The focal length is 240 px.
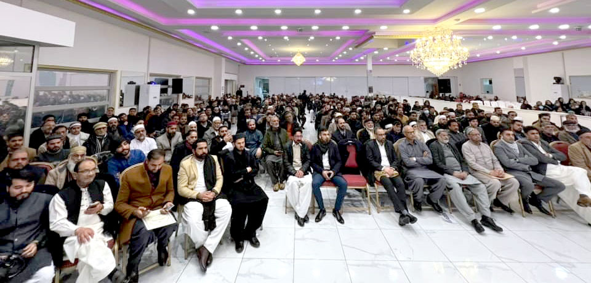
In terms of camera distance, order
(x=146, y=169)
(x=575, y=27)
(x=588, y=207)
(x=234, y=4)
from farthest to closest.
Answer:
(x=575, y=27) > (x=234, y=4) > (x=588, y=207) > (x=146, y=169)

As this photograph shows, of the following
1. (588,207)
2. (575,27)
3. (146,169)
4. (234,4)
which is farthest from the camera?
(575,27)

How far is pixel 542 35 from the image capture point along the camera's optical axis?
828 centimetres

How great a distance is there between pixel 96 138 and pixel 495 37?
40.9ft

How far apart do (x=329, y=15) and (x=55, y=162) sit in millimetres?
5778

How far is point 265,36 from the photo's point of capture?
321 inches

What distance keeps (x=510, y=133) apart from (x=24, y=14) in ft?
22.1

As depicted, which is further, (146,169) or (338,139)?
(338,139)

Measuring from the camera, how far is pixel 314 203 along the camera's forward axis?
139 inches

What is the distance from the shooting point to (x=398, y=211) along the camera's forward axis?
3.14 metres

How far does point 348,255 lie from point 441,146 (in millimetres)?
2273

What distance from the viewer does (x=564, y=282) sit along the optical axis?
209 centimetres

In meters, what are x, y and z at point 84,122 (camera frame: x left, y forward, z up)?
(4.25, 4.77, 0.39)

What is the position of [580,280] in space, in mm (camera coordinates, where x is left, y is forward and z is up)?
(-2540, 2109, -1244)

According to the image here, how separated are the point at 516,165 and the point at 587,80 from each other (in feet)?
42.6

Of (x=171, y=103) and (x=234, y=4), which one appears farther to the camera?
(x=171, y=103)

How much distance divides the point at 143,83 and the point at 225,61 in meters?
6.91

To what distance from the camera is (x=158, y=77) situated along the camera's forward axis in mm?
8945

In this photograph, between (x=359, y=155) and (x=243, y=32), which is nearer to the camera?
(x=359, y=155)

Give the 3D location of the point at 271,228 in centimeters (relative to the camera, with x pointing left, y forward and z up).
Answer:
(30, 299, -110)

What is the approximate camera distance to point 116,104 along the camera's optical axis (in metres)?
6.55

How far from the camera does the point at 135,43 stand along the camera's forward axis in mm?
6977

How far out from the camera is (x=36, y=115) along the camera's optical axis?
483 centimetres
